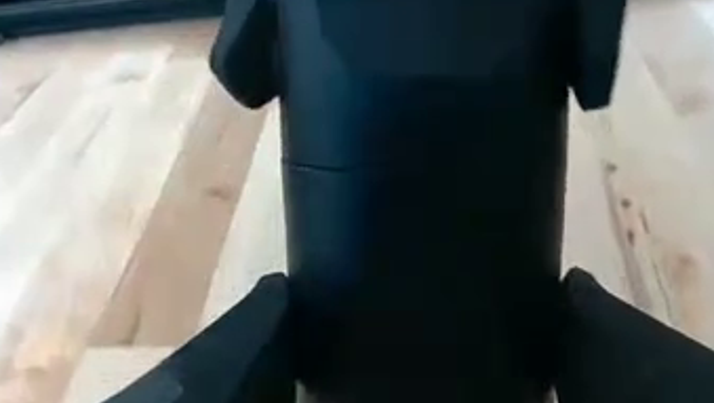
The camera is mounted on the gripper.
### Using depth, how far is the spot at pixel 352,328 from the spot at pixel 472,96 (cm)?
3.4 centimetres

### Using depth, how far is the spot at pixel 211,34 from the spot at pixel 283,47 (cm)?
43.6 centimetres

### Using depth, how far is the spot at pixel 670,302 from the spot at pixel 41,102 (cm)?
39.7 centimetres

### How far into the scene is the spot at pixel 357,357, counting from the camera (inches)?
3.7 inches

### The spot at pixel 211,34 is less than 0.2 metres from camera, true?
No

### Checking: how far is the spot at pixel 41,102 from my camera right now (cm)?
45.3 centimetres

